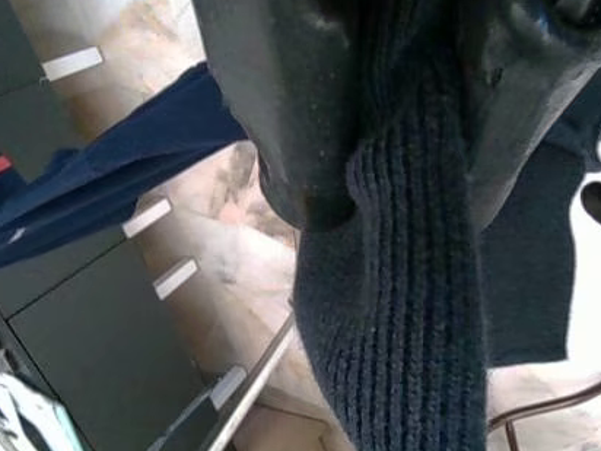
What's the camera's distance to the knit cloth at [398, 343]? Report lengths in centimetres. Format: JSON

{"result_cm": 5.9}

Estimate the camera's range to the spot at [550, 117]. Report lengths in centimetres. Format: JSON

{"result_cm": 6.4}

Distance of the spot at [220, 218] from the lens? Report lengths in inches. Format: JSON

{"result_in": 55.9}

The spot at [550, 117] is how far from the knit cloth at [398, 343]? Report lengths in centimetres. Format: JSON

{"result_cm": 3.1}

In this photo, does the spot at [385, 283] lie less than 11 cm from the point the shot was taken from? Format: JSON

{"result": true}

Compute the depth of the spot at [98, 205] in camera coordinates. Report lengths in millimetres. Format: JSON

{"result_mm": 632}

